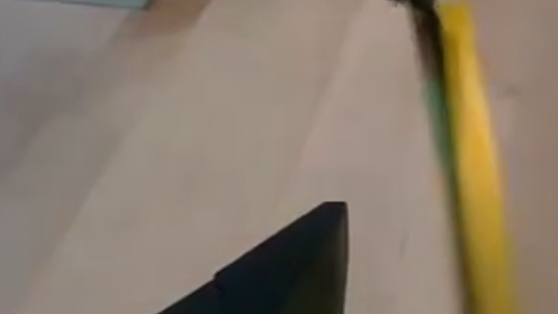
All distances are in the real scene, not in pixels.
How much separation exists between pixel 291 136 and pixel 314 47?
0.062 meters

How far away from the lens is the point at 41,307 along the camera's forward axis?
11.29 inches

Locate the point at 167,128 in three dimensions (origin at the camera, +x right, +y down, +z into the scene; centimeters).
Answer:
(-5.4, -1.5, 33.3)

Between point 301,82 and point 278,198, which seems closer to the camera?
point 278,198

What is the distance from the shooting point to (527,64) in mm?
302

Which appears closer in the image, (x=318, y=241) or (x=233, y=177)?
(x=318, y=241)

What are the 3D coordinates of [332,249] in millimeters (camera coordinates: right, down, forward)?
(8, 13, 89)

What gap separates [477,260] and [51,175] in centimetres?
25.8

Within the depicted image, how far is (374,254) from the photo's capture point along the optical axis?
0.858ft

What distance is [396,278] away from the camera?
25.2 cm

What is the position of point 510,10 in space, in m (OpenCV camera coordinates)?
(0.128, -0.081, 0.328)

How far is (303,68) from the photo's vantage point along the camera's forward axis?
0.336m

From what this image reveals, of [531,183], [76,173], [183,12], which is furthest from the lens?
[183,12]

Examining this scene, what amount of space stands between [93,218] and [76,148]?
0.047 meters

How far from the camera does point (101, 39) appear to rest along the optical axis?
0.388m

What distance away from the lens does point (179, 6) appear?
39.2cm

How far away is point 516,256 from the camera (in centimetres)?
24.4

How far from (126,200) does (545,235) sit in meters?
0.190

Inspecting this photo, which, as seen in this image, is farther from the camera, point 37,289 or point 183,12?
point 183,12

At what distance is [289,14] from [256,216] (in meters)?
0.134

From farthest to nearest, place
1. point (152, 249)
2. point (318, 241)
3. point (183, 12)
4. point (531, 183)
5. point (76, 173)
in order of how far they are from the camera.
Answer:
point (183, 12) > point (76, 173) > point (152, 249) > point (531, 183) > point (318, 241)

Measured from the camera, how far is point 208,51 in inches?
14.23

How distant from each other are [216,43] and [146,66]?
0.040 m
